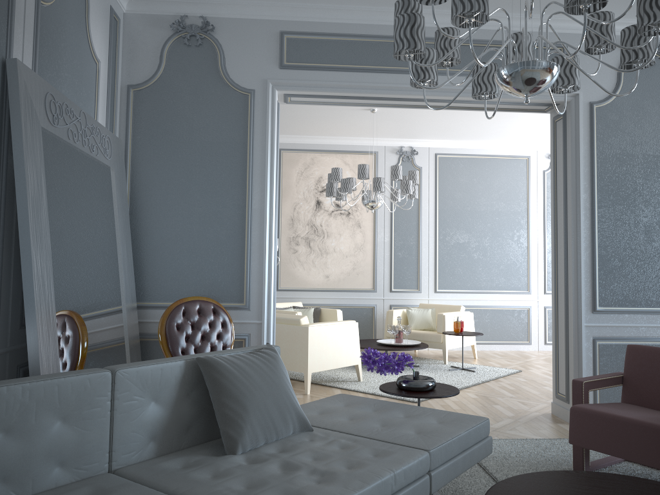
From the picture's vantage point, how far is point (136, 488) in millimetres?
1612

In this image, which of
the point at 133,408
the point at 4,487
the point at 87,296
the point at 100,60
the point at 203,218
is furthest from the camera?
the point at 203,218

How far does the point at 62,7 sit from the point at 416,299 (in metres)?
5.61

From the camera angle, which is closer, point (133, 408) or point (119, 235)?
point (133, 408)

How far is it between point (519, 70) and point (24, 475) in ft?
6.62

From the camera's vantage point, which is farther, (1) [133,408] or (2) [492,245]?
(2) [492,245]

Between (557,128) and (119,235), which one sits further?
(557,128)

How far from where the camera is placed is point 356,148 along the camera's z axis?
295 inches

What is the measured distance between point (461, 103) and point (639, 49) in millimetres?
1874

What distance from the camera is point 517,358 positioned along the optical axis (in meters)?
6.78

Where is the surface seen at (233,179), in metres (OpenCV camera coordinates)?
(-0.63, -0.38, 3.72)

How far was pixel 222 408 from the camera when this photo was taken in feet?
6.43

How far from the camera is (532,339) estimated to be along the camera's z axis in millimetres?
7509

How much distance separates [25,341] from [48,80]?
3.83 feet

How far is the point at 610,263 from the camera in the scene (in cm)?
387

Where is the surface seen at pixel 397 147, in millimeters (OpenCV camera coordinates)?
(897, -1190, 7538)

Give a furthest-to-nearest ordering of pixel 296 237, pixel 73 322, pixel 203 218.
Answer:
pixel 296 237 → pixel 203 218 → pixel 73 322

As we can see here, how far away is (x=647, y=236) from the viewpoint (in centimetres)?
390

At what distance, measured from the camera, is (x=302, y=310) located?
22.2 feet

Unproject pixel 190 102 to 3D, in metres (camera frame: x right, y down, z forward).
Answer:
(-0.91, -0.88, 3.73)

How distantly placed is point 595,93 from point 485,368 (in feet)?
10.2

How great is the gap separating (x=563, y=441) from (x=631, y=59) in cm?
226

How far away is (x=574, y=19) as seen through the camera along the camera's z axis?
2096mm
